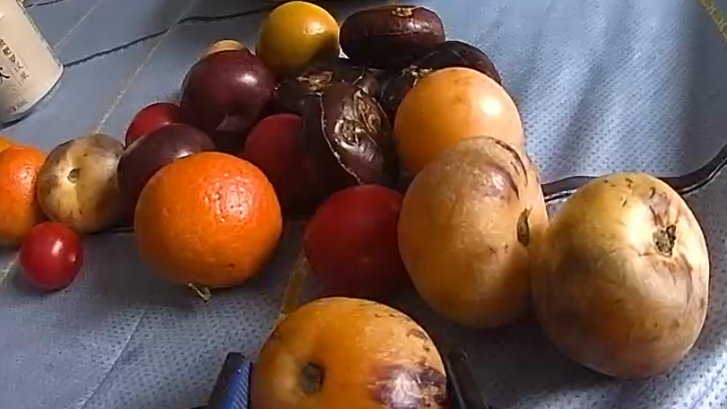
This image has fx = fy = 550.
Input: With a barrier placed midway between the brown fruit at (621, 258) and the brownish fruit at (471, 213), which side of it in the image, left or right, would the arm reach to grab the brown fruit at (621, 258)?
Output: Right
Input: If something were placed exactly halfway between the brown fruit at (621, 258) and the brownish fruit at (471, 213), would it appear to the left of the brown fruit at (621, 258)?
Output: Yes
